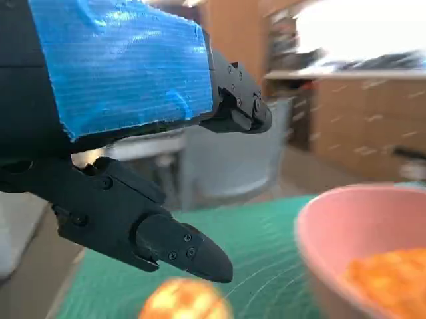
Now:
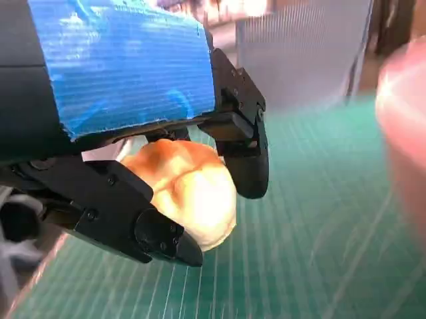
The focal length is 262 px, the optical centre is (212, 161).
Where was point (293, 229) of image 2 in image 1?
[242, 304]
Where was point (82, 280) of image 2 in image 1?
out of view
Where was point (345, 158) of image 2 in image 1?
[273, 244]
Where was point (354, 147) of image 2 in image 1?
[278, 235]
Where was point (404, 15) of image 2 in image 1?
[304, 113]
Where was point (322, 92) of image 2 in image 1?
[249, 173]
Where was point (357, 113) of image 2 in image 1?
[278, 206]
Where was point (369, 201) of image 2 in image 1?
[290, 279]
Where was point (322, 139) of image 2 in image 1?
[256, 228]
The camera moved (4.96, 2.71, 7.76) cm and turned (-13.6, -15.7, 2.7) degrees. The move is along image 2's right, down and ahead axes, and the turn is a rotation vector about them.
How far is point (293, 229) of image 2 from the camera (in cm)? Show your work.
Match in image 1: (242, 304)
Lens distortion: small
Without the rotation = (242, 304) rotated by (13.6, 15.7, -2.7) degrees = (318, 235)
Shift in x = 318 - 293 = 25 px
Pixels from centre = 318 - 212 = 106 px
Depth = (focal length * move right - pixels from centre * move ahead) / shift = (262 * 4.96 - 106 * 7.76) / 25 = (1299.52 - 822.56) / 25 = 476.96 / 25 = 19.1 cm
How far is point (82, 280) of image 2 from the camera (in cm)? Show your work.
Match in image 1: out of view, so can't triangulate
Depth by eye ≈ 18.5 cm
